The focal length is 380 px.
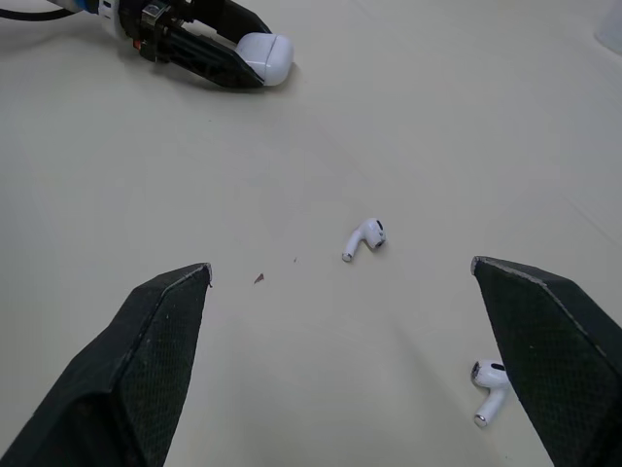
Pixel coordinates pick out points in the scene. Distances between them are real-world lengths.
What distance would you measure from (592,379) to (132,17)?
31.4 cm

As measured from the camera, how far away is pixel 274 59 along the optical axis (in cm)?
27.9

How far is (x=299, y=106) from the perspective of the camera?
284 mm

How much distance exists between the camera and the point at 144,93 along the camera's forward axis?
27.0 cm

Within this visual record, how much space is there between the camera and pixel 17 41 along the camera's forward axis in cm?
27.9

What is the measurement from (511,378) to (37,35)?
1.228ft

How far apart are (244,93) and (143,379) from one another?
258 millimetres

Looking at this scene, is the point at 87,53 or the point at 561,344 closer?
the point at 561,344

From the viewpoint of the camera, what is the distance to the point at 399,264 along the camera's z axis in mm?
214

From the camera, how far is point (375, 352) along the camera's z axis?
182 millimetres

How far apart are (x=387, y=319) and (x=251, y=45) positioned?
225 millimetres

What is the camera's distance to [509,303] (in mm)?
86

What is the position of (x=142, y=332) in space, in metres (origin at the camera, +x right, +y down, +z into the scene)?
(-0.030, 0.017, 0.065)

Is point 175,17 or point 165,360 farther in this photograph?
point 175,17

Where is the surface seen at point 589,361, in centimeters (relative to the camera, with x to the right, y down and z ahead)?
(4.5, 2.1, 6.1)

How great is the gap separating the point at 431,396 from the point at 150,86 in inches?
10.70

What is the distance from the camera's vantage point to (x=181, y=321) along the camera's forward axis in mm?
81

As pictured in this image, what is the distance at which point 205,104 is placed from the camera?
27.2cm

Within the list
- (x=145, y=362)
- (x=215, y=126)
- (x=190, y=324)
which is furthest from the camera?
(x=215, y=126)

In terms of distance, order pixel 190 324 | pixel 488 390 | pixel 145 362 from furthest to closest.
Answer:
pixel 488 390, pixel 190 324, pixel 145 362

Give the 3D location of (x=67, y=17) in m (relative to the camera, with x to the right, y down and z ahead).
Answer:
(-0.199, -0.175, 0.303)

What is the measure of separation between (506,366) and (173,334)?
0.07 metres
